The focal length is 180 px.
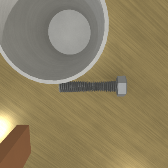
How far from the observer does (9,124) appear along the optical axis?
0.28 metres

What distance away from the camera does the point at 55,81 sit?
0.472 ft

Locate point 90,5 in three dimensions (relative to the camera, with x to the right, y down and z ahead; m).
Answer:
(0.006, -0.072, 0.169)

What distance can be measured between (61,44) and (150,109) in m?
0.16

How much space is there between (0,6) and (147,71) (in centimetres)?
18.8

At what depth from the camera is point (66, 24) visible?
23.5 cm

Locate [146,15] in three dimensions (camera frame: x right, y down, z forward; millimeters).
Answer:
(79, -86, 230)

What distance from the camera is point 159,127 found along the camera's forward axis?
0.26 m

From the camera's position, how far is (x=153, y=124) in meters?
0.26

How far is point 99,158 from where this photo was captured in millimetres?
282

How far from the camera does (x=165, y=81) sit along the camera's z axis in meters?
0.25

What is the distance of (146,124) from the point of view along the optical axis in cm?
26.3

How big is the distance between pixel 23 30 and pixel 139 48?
147 mm

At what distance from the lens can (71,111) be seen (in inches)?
10.48

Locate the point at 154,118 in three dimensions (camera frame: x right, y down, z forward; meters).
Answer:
(0.104, 0.051, 0.260)
